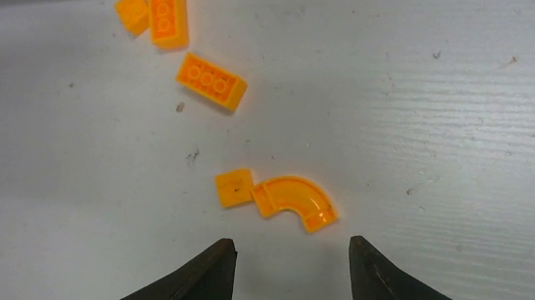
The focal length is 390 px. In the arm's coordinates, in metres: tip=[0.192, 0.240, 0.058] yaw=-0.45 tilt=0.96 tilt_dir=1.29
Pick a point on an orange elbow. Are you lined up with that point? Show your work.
Orange elbow: at (295, 202)
Where the gripper would land if lowered straight down: (312, 240)
Offset right in the picture ≈ -0.006 m
Offset up in the picture ≈ 0.018 m
Picture right, in the arm's axes = (cos(yaw), sin(yaw)) = (cos(-0.45), sin(-0.45)) = (0.900, -0.435)
Picture up, in the arm's axes = (-sin(yaw), cos(yaw)) = (0.435, 0.900)
Move = offset right × picture right + offset up × picture up = -0.006 × (0.900, -0.435) + 0.018 × (0.435, 0.900) = (0.002, 0.019) m
Target = tip + move = (0.192, 0.240) + (0.002, 0.019) = (0.194, 0.259) m
Distance to move = √(0.002² + 0.019²) = 0.019 m
Lined up (within 0.02 m)? 0.019 < 0.02, so yes
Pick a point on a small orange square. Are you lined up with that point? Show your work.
Small orange square: at (233, 188)
Where the gripper would land if lowered straight down: (312, 240)
Offset right in the picture ≈ -0.038 m
Offset up in the picture ≈ 0.025 m
Picture right, in the arm's axes = (cos(yaw), sin(yaw)) = (cos(-0.45), sin(-0.45)) = (0.900, -0.435)
Picture up, in the arm's axes = (-sin(yaw), cos(yaw)) = (0.435, 0.900)
Move = offset right × picture right + offset up × picture up = -0.038 × (0.900, -0.435) + 0.025 × (0.435, 0.900) = (-0.023, 0.039) m
Target = tip + move = (0.192, 0.240) + (-0.023, 0.039) = (0.169, 0.279) m
Distance to move = √((-0.023)² + 0.039²) = 0.045 m
Lined up (within 0.02 m)? 0.045 ≥ 0.02, so no
